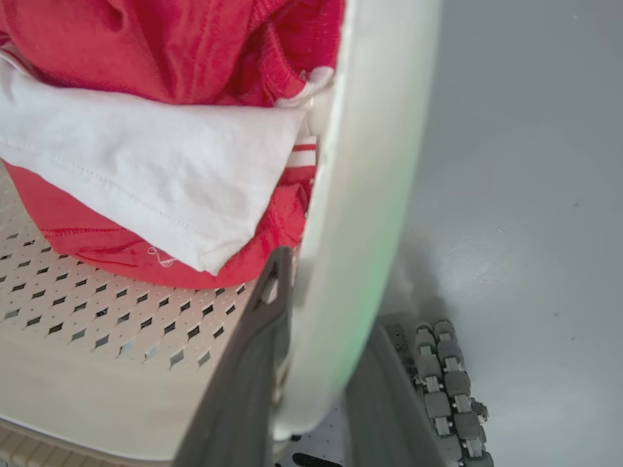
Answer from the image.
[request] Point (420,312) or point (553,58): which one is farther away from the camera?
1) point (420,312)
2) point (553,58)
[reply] 1
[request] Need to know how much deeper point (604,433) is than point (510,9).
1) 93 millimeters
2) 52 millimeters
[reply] 1
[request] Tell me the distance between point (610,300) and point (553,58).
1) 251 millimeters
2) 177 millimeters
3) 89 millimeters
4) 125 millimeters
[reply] 1
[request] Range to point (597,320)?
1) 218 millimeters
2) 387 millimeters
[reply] 2
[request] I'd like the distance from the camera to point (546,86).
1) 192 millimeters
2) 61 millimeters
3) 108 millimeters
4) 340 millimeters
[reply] 4
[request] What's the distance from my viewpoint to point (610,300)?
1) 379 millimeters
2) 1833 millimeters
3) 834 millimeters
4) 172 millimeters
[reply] 1
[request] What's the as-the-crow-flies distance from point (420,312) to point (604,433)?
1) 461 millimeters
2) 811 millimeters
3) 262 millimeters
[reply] 3
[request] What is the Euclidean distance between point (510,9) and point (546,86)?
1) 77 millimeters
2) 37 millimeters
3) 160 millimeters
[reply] 1
